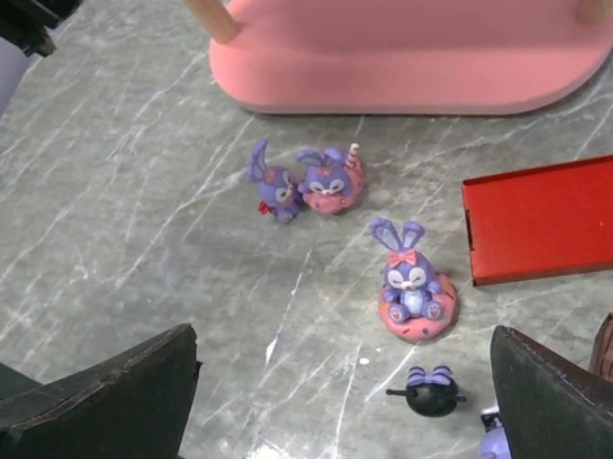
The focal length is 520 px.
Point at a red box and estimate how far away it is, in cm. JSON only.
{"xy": [567, 219], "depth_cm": 38.3}
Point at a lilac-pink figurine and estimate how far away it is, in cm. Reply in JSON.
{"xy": [417, 297], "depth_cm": 39.9}
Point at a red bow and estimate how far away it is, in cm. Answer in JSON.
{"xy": [396, 258], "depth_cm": 38.4}
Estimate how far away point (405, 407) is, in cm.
40.6
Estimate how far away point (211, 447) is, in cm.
44.7
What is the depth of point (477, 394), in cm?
39.2
